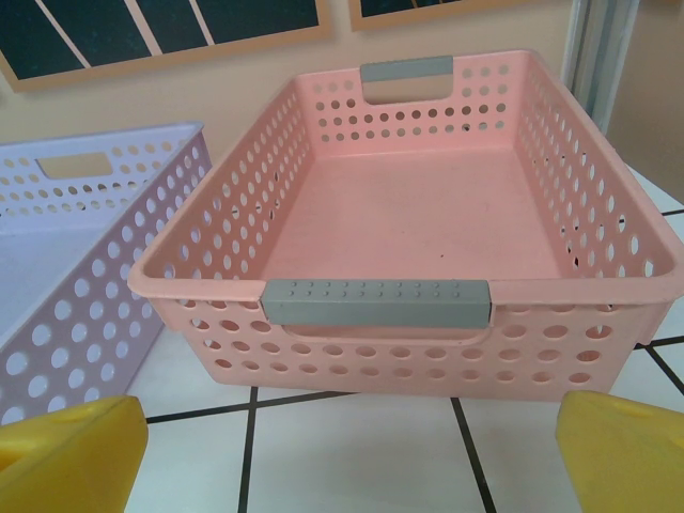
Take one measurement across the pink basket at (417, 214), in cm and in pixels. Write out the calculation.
True span ≈ 21.1 cm
Opposite edges: (178, 210), (674, 232)
Span in pixels = √((674 - 178)² + (232 - 210)²) = 496 px
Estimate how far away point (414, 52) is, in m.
0.43
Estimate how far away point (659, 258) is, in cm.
14.6
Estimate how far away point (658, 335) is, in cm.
21.3
